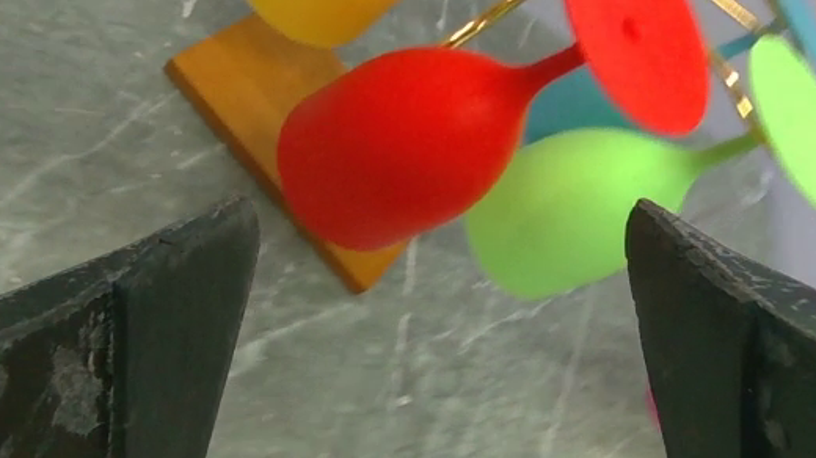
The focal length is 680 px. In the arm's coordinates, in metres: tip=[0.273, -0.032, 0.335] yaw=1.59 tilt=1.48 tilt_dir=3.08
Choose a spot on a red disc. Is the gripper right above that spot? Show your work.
Red disc: at (628, 8)
Where the gripper would land: (66, 404)
Offset right in the picture ≈ 0.058 m
Offset up in the picture ≈ 0.081 m
Picture right, in the arm's axes = (cos(yaw), sin(yaw)) = (cos(1.59), sin(1.59)) = (-0.019, 1.000)
Picture up, in the arm's axes = (-sin(yaw), cos(yaw)) = (-1.000, -0.019)
Move = offset right · picture right + offset up · picture up = 0.058 · (-0.019, 1.000) + 0.081 · (-1.000, -0.019) = (-0.082, 0.056) m
New position = tip + move = (0.273, -0.032) + (-0.082, 0.056) = (0.191, 0.024) m
Length of the move = √((-0.082)² + 0.056²) = 0.099 m
Lined up (within 0.02 m)? 0.099 ≥ 0.02, so no
